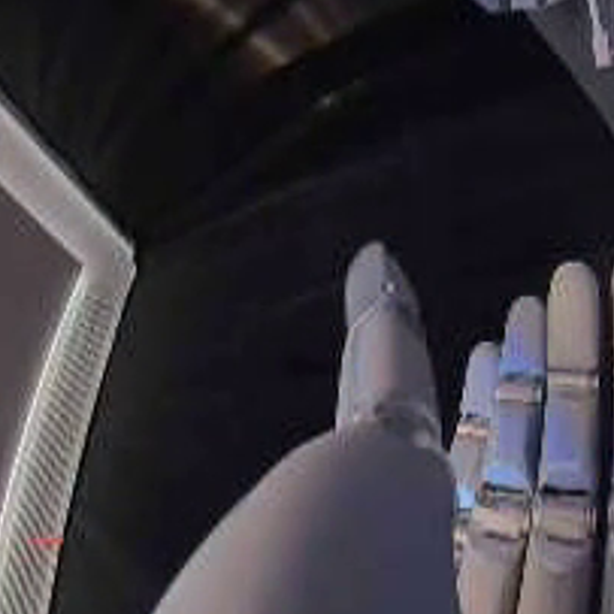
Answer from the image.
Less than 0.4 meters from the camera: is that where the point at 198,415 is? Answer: Nope
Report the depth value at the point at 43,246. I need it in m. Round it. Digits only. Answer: 1.3
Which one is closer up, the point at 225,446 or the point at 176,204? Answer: point at 225,446
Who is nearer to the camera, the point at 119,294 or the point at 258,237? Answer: point at 258,237
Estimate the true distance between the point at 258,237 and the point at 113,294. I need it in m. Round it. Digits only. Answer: 0.7
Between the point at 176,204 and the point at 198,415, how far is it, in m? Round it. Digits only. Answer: 0.9
